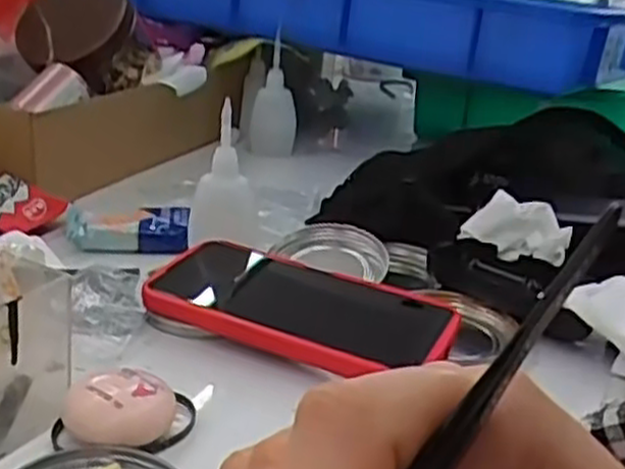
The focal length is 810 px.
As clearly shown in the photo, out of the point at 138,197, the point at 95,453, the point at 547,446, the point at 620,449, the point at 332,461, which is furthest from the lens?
the point at 138,197

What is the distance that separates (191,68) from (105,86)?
0.269 ft

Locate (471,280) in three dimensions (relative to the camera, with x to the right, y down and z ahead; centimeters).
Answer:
(9.8, 2.9, 50.8)

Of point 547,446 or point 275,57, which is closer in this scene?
point 547,446

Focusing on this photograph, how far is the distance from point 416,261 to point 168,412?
26.4cm

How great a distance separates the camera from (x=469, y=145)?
2.158 ft

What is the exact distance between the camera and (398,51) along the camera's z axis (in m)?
0.751

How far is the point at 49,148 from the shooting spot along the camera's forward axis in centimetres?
61.5

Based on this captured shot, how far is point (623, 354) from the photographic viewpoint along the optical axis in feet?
1.463

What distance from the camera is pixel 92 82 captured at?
2.210ft

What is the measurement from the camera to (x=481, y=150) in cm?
66.5

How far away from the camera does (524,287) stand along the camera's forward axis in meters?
0.514

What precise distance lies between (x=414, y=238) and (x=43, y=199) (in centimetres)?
26.6

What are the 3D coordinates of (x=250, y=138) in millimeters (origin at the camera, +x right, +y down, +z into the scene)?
(-60, -93, 787)

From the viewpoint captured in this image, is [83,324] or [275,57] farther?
[275,57]

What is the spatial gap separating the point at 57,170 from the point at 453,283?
337 millimetres

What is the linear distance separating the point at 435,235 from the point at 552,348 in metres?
0.125

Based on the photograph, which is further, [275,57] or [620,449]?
[275,57]

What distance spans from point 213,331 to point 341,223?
14.9cm

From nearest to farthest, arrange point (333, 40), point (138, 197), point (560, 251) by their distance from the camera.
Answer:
1. point (560, 251)
2. point (138, 197)
3. point (333, 40)

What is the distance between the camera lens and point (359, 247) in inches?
21.46

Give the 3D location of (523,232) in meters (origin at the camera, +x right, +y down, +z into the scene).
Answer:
(0.138, -0.001, 0.540)

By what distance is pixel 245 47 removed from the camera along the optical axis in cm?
77.7
